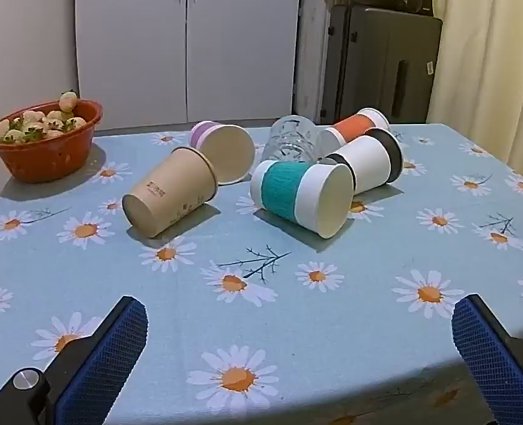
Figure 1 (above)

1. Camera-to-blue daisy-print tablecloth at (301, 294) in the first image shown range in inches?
~12.5 inches
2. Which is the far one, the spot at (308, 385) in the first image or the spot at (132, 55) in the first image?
The spot at (132, 55) in the first image
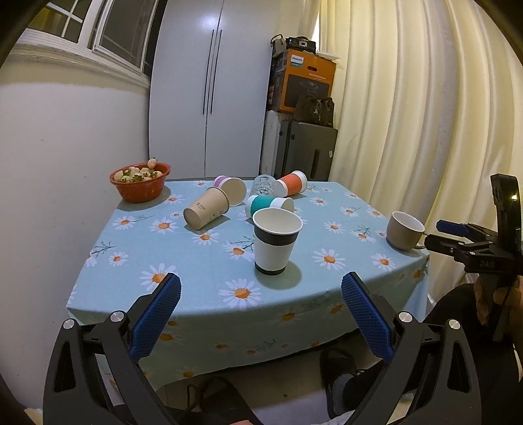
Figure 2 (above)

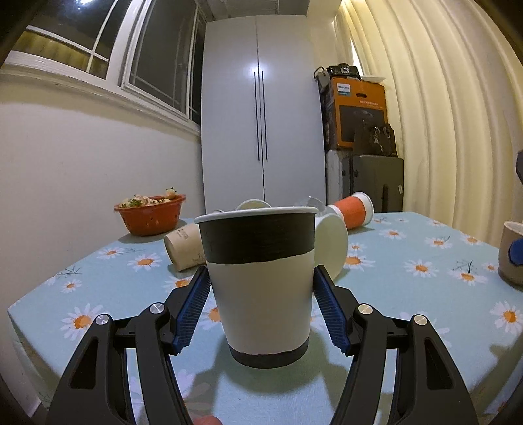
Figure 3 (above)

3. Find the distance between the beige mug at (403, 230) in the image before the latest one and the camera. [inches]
~15.1 inches
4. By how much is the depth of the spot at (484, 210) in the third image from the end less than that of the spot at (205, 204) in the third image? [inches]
48.3 inches
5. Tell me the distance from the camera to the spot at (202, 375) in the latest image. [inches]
~3.9 inches
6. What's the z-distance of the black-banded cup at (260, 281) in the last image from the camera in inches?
~3.5 inches
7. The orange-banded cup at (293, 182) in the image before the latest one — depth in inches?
~23.0 inches
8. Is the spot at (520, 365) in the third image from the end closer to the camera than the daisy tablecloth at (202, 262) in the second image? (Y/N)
Y
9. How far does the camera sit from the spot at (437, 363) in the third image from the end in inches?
~9.8 inches
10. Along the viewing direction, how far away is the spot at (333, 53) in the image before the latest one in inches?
~47.7 inches
